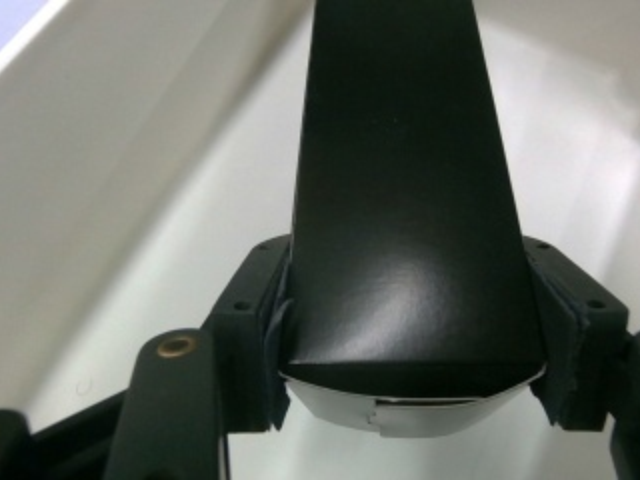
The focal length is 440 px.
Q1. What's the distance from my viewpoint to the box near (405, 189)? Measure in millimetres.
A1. Roughly 94 millimetres from the viewpoint.

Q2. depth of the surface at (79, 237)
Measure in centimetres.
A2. The surface at (79, 237) sits about 16.3 centimetres away.

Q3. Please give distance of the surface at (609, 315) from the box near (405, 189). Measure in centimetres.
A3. It's about 4.6 centimetres.

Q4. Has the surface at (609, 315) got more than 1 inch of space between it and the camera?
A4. Yes

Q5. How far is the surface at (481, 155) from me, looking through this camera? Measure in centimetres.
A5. It's 9.7 centimetres away.

